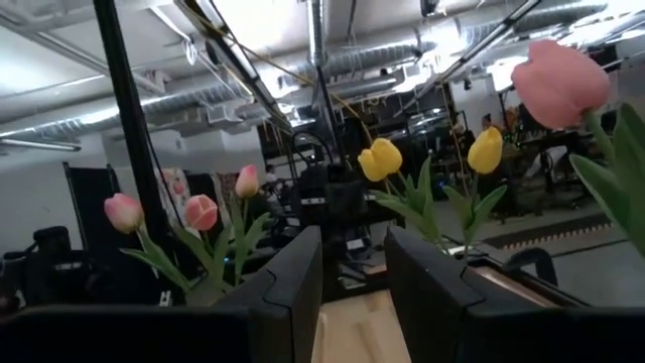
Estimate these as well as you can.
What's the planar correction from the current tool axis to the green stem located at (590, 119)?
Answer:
right 12.1 cm, then up 2.9 cm
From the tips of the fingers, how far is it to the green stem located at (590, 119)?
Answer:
about 14.1 cm
